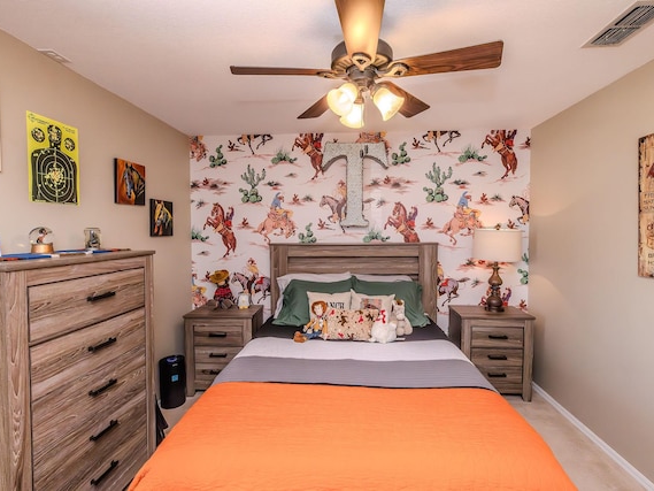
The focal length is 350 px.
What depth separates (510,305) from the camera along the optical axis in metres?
3.37

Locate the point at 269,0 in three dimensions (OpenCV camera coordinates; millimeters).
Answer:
(-232, -1000, 1458)

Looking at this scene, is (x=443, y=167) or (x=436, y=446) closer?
(x=436, y=446)

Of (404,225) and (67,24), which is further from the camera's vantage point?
(404,225)

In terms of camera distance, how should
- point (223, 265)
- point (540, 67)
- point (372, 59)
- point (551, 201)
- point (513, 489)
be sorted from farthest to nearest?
point (223, 265), point (551, 201), point (540, 67), point (372, 59), point (513, 489)

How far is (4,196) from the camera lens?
5.74 feet

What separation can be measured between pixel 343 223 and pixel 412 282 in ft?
2.87

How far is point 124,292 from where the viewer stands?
189cm

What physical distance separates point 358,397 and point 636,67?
96.3 inches

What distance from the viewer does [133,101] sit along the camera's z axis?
2.66 m

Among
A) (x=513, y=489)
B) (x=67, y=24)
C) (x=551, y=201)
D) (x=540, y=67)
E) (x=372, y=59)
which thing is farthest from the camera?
(x=551, y=201)

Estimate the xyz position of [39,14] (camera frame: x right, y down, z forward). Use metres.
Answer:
(-1.25, -1.01, 1.60)

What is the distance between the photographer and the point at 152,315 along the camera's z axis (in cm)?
210

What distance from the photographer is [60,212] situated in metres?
2.08

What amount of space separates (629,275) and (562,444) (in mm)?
1214

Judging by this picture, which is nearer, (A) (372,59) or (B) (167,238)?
(A) (372,59)

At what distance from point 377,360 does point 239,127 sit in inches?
94.0

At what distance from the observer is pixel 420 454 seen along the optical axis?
1227 mm

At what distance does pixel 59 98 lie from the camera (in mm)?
2060

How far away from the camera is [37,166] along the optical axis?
6.27 feet

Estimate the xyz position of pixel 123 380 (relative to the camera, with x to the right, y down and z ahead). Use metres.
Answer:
(-1.05, 0.70, 1.88)

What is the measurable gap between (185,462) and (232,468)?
0.57ft

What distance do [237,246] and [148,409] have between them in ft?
5.82
